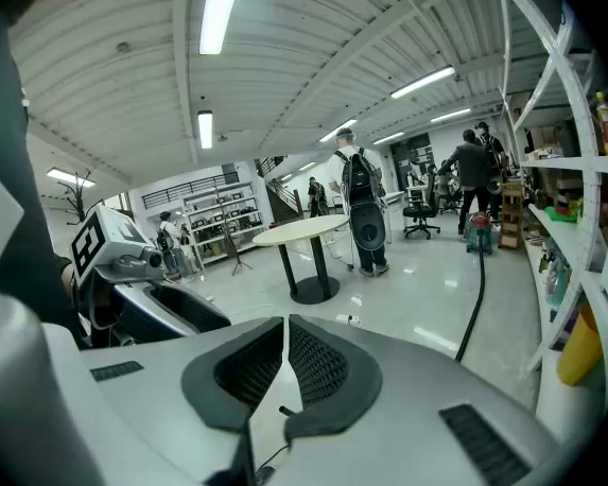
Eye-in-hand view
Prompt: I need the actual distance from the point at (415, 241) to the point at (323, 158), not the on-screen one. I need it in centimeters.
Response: 390 cm

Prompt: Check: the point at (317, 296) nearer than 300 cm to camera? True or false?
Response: true

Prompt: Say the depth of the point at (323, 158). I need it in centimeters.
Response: 493 cm

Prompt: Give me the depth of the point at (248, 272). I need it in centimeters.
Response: 285 cm

